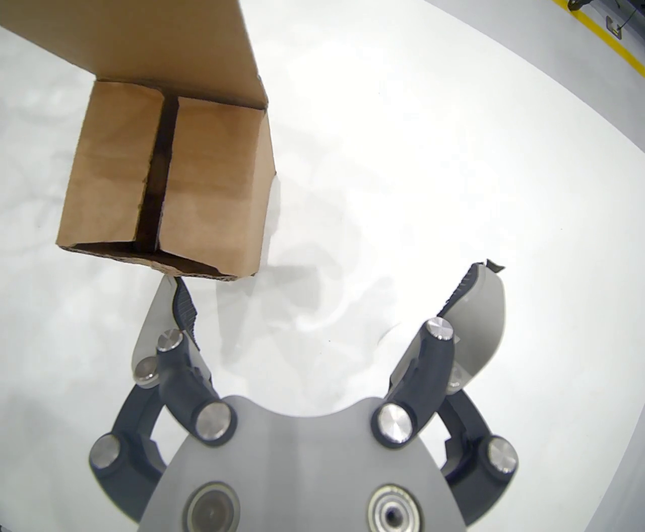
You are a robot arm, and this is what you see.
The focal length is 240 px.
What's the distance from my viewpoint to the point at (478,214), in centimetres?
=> 20.8 cm.
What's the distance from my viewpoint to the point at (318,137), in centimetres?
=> 19.5 cm.
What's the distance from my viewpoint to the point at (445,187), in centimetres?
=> 20.6 cm.
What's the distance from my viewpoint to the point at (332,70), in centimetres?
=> 19.7 cm.
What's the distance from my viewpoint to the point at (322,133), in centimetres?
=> 19.5 cm.
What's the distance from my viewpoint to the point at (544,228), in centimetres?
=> 21.5 cm.
